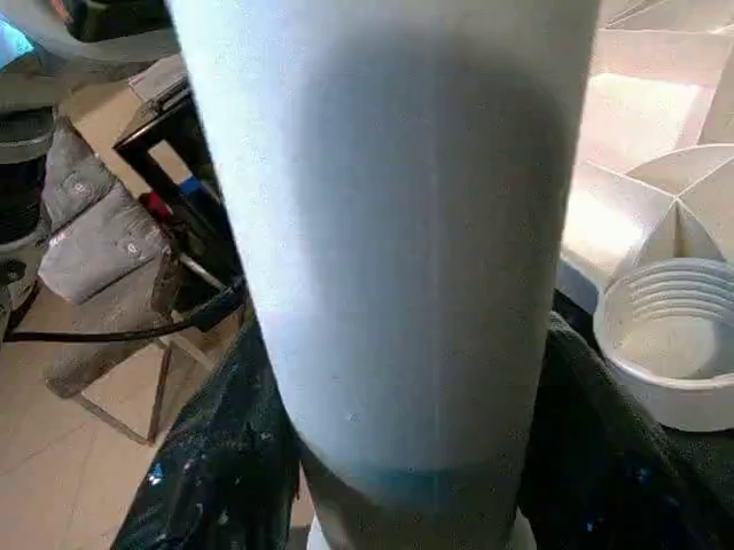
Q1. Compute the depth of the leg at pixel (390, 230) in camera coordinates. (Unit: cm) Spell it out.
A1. Five centimetres

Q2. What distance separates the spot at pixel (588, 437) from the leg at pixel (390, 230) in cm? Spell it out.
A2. Four centimetres

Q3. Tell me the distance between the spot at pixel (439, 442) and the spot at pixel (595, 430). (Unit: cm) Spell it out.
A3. Two centimetres

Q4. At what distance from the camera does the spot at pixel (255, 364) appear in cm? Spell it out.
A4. Seven centimetres

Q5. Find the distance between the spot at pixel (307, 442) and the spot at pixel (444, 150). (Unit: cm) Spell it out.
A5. Five centimetres

